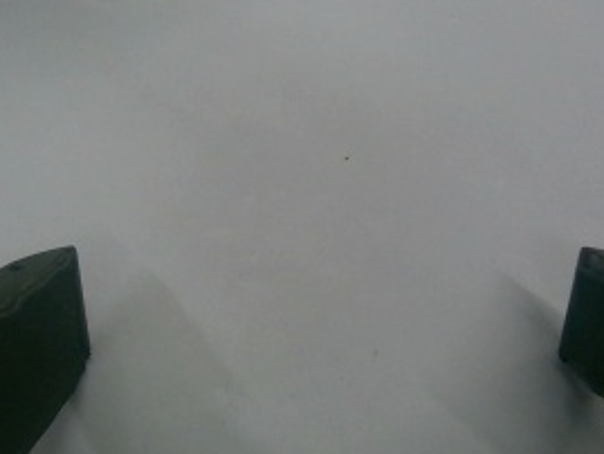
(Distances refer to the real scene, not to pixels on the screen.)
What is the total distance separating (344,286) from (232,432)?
3.6 cm

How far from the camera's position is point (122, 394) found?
3.54 inches

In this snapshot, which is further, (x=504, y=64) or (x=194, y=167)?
(x=504, y=64)

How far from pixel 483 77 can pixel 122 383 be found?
0.379 feet

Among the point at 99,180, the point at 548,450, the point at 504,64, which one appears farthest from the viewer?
the point at 504,64

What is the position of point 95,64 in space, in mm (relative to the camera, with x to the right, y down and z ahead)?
(-56, -44, 129)

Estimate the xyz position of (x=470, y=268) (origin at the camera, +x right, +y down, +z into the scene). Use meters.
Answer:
(0.036, 0.009, 0.106)

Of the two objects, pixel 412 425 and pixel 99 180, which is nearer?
pixel 412 425

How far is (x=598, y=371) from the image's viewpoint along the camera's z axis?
77 mm

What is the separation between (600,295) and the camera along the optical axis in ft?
0.250

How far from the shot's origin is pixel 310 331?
98 millimetres

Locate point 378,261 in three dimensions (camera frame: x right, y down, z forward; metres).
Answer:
(0.016, 0.008, 0.106)

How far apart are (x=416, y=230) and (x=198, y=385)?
0.057 metres

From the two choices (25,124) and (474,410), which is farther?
(25,124)

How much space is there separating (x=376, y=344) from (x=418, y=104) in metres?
0.064

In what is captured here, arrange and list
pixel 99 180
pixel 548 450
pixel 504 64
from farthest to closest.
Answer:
pixel 504 64, pixel 99 180, pixel 548 450

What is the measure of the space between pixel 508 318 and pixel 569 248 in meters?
0.023

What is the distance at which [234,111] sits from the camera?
12.3 centimetres

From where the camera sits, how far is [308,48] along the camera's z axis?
0.442 ft

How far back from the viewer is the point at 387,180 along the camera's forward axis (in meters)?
0.115

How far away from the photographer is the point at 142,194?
0.111 metres

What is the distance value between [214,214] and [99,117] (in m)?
0.041

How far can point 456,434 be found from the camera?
0.090 metres
